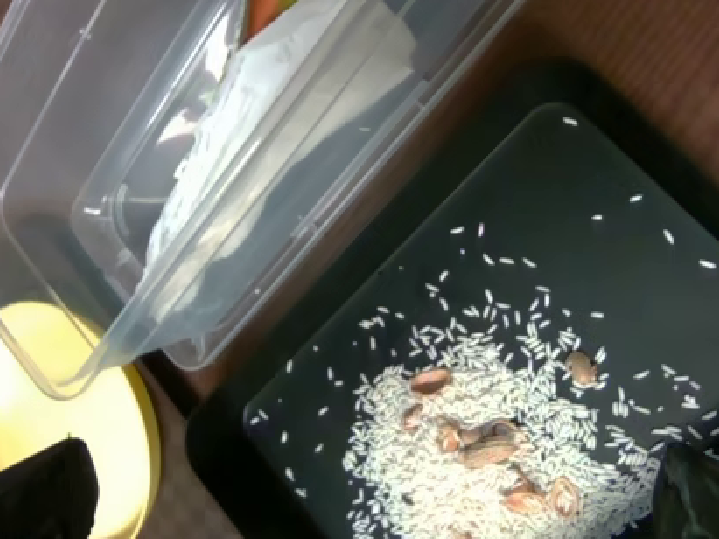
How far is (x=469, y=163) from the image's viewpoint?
26.7cm

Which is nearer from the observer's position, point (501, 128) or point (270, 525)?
point (501, 128)

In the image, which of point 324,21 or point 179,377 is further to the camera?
point 179,377

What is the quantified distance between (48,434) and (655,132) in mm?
419

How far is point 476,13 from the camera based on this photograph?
0.26 meters

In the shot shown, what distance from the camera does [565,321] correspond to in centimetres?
25.4

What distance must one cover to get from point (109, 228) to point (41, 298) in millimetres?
81

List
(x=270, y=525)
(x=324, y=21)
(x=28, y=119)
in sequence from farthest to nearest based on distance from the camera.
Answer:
(x=270, y=525) → (x=28, y=119) → (x=324, y=21)

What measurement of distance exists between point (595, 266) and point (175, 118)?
244 mm

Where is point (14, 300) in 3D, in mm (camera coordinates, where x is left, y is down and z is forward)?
(166, 15, 275)

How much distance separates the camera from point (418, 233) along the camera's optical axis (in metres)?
0.28

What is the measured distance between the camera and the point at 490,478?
0.889ft

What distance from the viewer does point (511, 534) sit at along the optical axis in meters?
0.27

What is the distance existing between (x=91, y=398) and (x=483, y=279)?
27.3cm

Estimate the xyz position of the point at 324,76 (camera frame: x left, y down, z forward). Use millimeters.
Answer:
(15, -86, 256)

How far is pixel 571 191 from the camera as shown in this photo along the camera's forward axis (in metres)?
0.25

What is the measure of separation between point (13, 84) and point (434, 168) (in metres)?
0.20

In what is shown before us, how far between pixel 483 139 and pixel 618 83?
60 millimetres

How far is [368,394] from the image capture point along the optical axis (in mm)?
297

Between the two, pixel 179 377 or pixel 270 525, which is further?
pixel 179 377

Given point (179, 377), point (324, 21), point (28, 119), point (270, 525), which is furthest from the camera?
point (179, 377)

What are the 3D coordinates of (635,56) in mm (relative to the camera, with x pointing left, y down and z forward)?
(-116, -89, 237)

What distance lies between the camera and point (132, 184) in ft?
1.16
